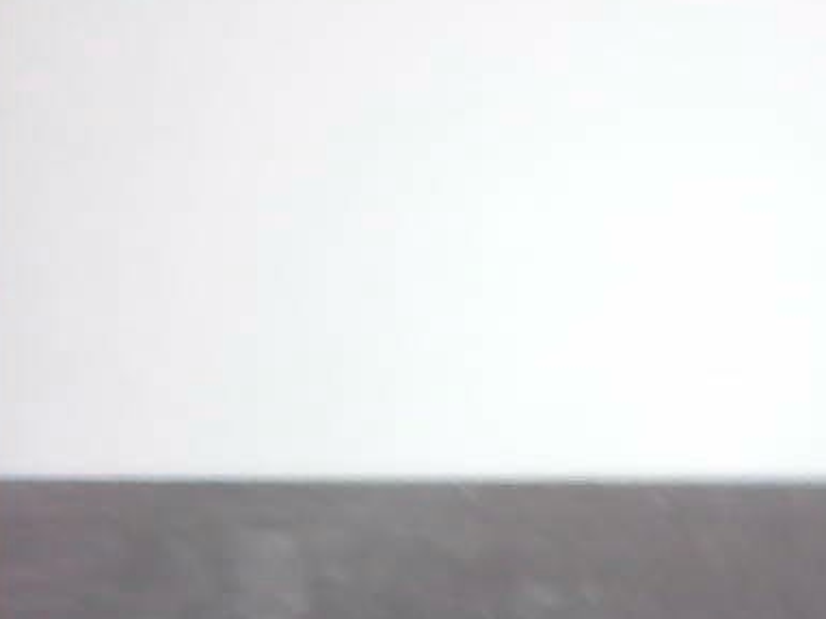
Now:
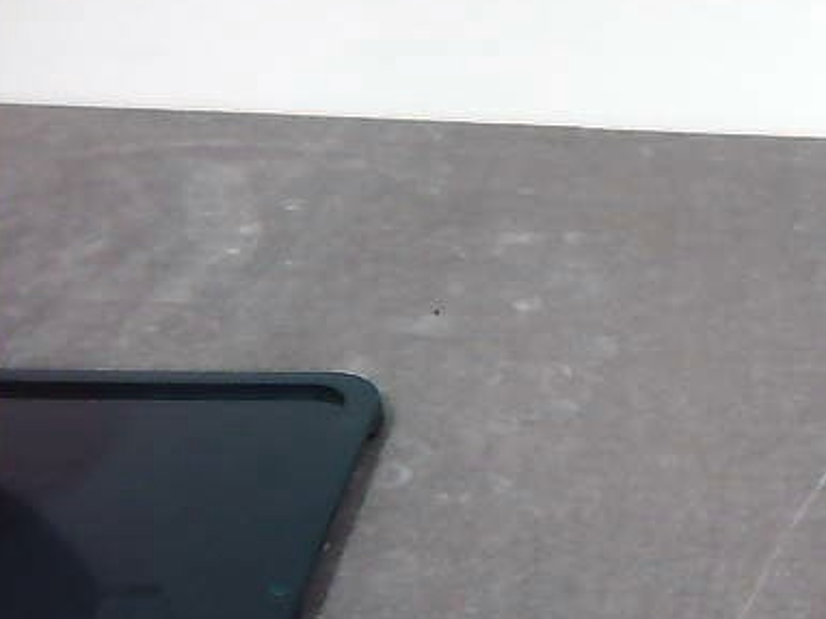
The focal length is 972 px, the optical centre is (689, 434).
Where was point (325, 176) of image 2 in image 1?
[367, 542]
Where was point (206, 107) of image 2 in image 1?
[263, 476]
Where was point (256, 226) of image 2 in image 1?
[302, 598]
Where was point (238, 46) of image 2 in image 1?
[297, 425]
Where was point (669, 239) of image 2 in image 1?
[677, 592]
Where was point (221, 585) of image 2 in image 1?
out of view
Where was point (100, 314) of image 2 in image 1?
out of view
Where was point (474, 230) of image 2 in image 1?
[500, 592]
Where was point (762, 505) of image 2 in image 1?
out of view
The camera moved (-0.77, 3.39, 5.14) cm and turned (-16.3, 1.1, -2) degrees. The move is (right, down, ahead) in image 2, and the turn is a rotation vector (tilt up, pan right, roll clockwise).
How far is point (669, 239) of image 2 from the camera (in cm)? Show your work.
Same point in image 1: (677, 592)
Lens distortion: small
With the camera's turn undone = (677, 592) rotated by (16.3, -1.1, 2) degrees = (658, 313)
Shift in y = 313 − 239 = 74 px
Pixels from centre = 313 − 434 = -121 px
Depth = (focal length × move down − pixels from centre × move ahead) / shift = (972 × 3.39 − (-121) × 5.14) / 74 = (3295.08 − (-621.94)) / 74 = 3917.02 / 74 = 52.9 cm
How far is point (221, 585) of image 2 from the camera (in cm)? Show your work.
Same point in image 1: out of view, so can't triangulate
Depth ≈ 28.9 cm
